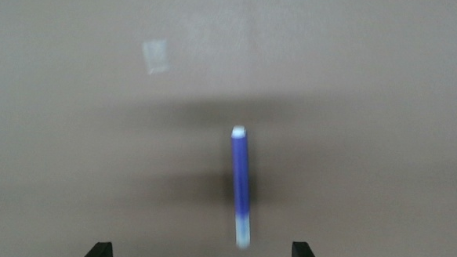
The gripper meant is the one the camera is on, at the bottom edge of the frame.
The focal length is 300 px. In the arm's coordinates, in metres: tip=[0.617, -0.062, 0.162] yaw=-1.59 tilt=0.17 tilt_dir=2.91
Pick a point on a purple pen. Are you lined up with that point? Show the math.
Purple pen: at (239, 138)
Going straight down, the gripper lands at: (217, 152)
Gap right in the image: about 0.024 m
Gap up in the image: about 0.017 m
Image right, in the arm's axes = (cos(yaw), sin(yaw)) = (cos(-1.59), sin(-1.59)) = (-0.019, -1.000)
Image up, in the arm's axes = (-sin(yaw), cos(yaw)) = (1.000, -0.019)
Move = gap right * image right + gap up * image up = 0.024 * (-0.019, -1.000) + 0.017 * (1.000, -0.019) = (0.017, -0.024) m
Goal = tip + move = (0.617, -0.062) + (0.017, -0.024) = (0.634, -0.086) m
Length of the move = sqrt(0.017^2 + (-0.024)^2) = 0.029 m
Lined up (within 0.02 m)? 0.029 >= 0.02, so no
